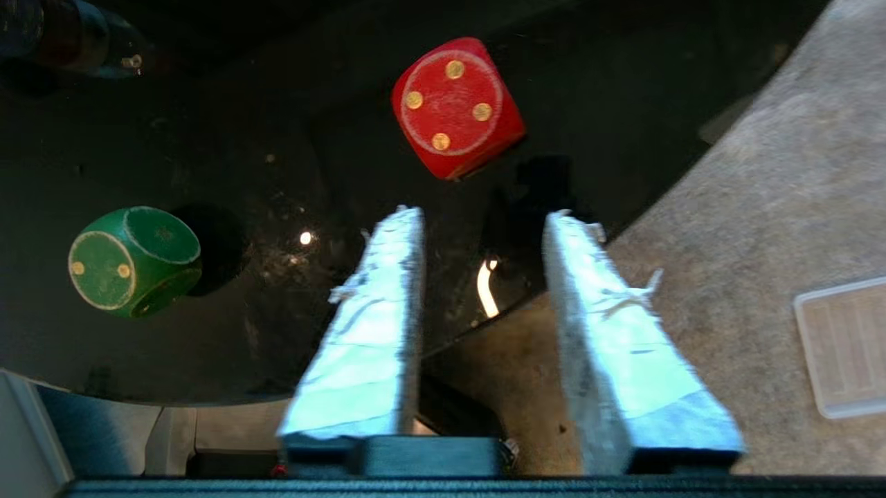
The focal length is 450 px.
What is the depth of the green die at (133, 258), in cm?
26.0
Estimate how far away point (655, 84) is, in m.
0.226
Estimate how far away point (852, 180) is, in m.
0.585
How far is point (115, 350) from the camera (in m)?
0.321
